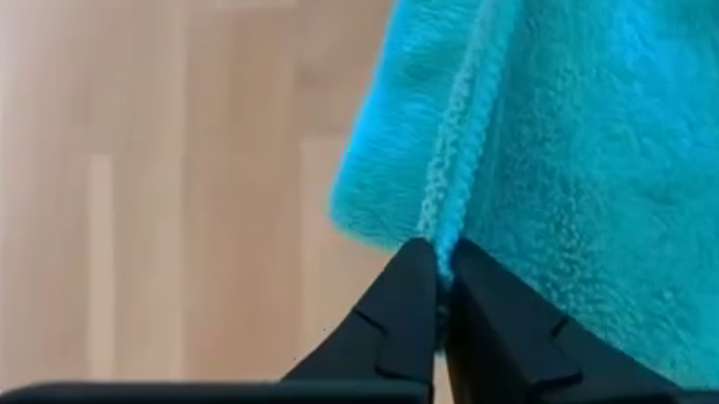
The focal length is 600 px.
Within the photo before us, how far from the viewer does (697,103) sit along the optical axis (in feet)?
0.499

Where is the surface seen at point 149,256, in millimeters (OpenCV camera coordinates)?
(-80, 20, 234)

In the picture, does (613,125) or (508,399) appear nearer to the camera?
(508,399)

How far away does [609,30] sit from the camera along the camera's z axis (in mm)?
155

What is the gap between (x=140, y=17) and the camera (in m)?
0.232

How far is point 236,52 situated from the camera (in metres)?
0.219

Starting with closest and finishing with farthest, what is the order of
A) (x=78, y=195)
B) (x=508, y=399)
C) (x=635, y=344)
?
(x=508, y=399)
(x=635, y=344)
(x=78, y=195)

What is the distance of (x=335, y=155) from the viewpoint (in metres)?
0.208

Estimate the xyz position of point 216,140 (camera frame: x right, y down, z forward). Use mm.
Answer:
(-53, -23, 223)

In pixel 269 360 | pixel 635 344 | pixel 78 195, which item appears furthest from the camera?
pixel 78 195

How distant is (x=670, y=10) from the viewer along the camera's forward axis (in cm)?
15.4

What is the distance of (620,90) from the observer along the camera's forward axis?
154 millimetres

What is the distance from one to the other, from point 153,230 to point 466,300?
6.97 inches

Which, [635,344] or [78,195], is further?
[78,195]

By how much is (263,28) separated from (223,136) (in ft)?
0.139

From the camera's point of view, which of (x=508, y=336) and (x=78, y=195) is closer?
(x=508, y=336)

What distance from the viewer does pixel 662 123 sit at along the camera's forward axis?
15.3cm

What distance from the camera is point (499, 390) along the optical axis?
6.9cm

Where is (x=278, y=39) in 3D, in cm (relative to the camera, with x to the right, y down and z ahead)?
(-2.9, -5.9, 21.4)

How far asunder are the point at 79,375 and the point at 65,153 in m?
0.090

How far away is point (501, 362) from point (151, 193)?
0.631 ft

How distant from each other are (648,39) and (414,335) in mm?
126

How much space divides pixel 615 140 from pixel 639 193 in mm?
15
